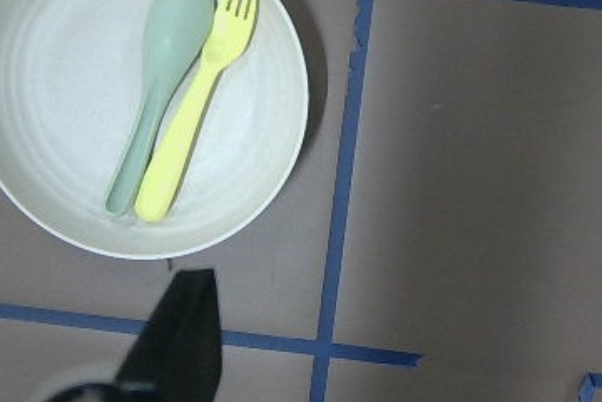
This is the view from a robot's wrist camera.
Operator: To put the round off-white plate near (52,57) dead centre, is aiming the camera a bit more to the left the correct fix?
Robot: yes
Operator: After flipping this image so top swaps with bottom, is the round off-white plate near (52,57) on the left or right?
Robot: left
